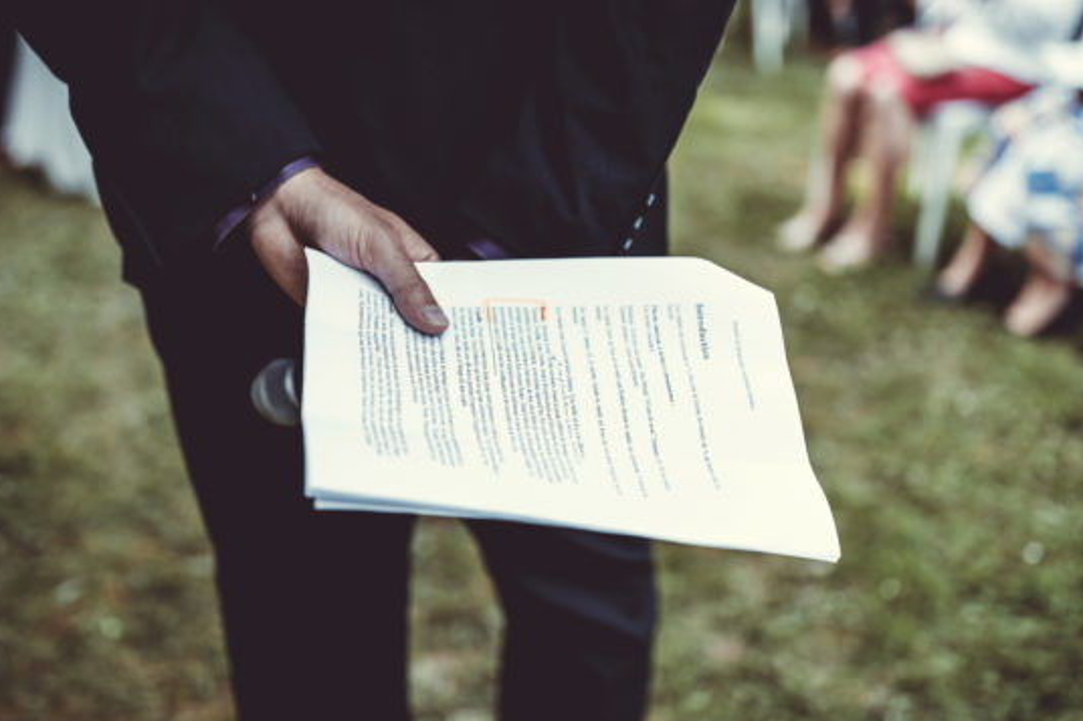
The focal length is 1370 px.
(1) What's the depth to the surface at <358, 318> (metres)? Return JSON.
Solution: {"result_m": 0.82}
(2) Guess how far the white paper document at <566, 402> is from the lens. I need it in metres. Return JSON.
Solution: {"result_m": 0.82}
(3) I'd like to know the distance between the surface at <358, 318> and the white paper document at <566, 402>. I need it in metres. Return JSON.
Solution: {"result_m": 0.14}
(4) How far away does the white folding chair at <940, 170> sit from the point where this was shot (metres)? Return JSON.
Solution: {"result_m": 2.83}
